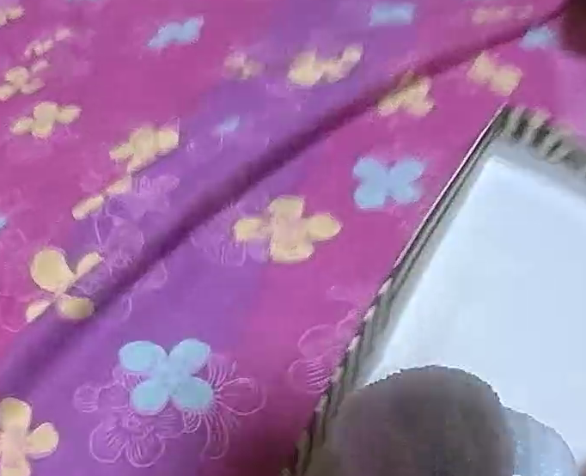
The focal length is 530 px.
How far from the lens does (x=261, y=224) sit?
24.2cm

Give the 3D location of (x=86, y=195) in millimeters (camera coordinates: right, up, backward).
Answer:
(-108, 26, -259)

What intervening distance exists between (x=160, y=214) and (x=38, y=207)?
0.084m

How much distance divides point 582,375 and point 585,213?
93 millimetres

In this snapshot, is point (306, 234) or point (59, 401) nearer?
point (59, 401)

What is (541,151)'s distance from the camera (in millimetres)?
245

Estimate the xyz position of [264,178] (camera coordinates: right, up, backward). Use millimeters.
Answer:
(-15, 29, -256)

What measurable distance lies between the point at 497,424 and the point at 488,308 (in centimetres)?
12.0

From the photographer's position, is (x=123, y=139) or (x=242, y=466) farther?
(x=123, y=139)

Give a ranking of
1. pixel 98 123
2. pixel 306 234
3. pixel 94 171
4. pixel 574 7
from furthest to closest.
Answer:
1. pixel 574 7
2. pixel 98 123
3. pixel 94 171
4. pixel 306 234

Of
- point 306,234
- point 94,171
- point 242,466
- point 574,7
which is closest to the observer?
point 242,466

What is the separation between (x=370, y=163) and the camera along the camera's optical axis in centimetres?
26.6

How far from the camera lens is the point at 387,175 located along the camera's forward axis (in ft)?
0.855

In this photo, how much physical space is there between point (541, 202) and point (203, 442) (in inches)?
7.63

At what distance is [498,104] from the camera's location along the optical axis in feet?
0.995

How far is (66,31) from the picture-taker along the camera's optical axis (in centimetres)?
37.0

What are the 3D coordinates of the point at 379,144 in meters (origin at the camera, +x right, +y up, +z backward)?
(0.043, 0.050, -0.275)

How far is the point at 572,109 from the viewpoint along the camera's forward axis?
306 millimetres

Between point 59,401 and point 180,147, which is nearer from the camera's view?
point 59,401

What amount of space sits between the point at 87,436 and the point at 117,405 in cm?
1.7

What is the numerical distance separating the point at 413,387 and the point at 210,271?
149 millimetres

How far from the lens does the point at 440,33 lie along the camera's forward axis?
0.330 metres

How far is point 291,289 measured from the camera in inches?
8.68
